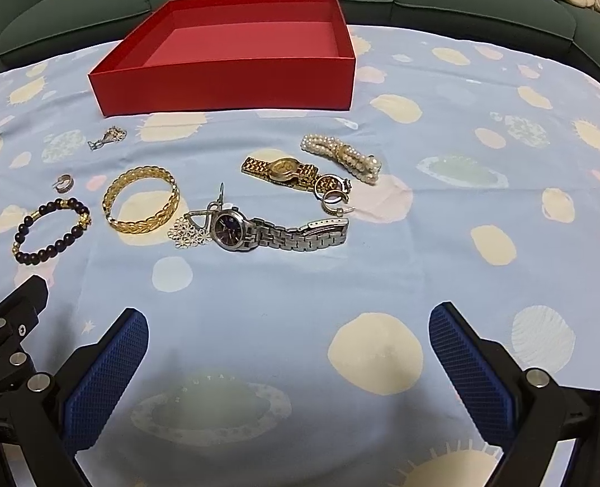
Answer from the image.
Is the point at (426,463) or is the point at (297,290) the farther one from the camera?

the point at (297,290)

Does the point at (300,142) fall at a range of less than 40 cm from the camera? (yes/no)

yes

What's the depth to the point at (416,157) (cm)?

24.3 cm

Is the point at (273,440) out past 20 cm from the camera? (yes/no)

no

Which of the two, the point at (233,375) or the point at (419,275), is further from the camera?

the point at (419,275)

